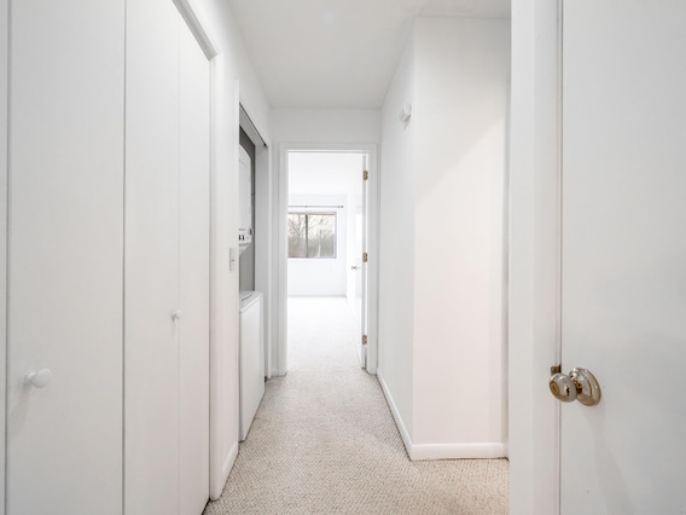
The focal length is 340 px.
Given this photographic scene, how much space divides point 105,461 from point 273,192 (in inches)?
96.5

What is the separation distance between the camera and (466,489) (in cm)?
170

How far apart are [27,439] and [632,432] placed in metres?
1.03

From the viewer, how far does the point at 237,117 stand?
1.86 m

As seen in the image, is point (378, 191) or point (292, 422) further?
point (378, 191)

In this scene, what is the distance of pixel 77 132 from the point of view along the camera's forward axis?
68 centimetres

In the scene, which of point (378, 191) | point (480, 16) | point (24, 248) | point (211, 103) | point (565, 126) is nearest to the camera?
point (24, 248)

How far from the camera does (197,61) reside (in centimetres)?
136

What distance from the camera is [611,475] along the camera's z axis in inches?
24.6

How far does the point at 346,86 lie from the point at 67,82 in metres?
2.33

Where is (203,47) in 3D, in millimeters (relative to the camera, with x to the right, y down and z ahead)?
(-599, -898, 1439)

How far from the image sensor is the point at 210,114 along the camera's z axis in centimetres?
150

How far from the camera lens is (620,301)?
2.01 feet

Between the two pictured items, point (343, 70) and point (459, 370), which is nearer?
point (459, 370)

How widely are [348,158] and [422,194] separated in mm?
3291

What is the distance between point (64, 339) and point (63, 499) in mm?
311

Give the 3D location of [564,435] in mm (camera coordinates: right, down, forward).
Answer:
(481, 387, 745)

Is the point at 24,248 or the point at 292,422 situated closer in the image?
the point at 24,248

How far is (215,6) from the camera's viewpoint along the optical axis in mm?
1516

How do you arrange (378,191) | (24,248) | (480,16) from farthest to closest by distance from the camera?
(378,191) → (480,16) → (24,248)

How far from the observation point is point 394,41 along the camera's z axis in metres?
2.11

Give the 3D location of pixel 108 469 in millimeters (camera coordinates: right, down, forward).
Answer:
(-562, 507, 796)

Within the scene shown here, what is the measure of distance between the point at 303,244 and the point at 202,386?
279 inches
